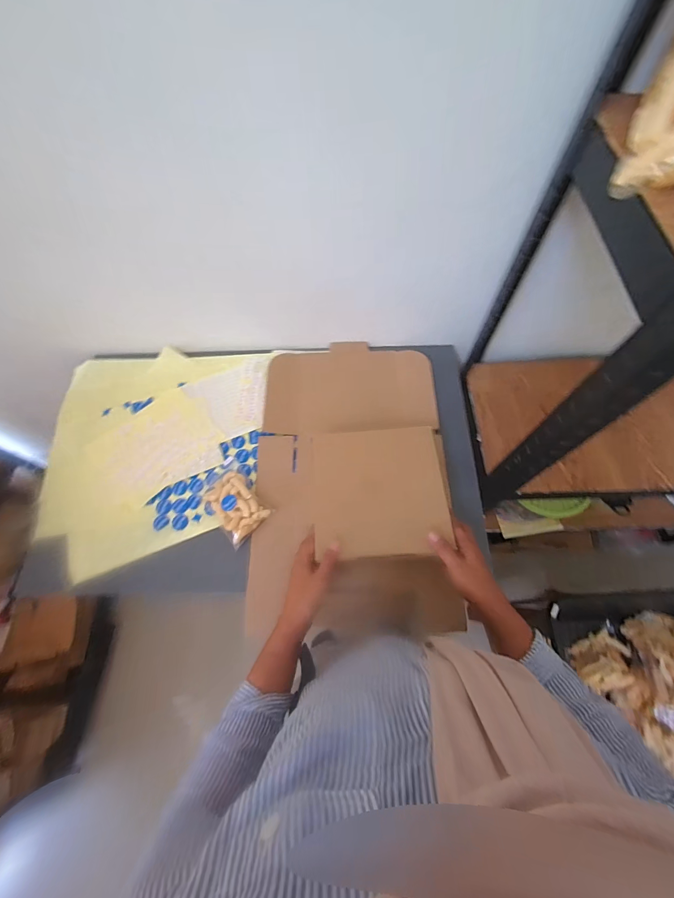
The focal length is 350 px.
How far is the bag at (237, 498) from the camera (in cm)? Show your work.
Edge pixels: (222, 464), (263, 522)
Real size: about 12.7 cm
Apparent size = sqrt((263 - 222)^2 + (522 - 464)^2) = 71 px
Depth = focal length * real size / apparent size = 350 * 12.7 / 71 = 62.6 cm
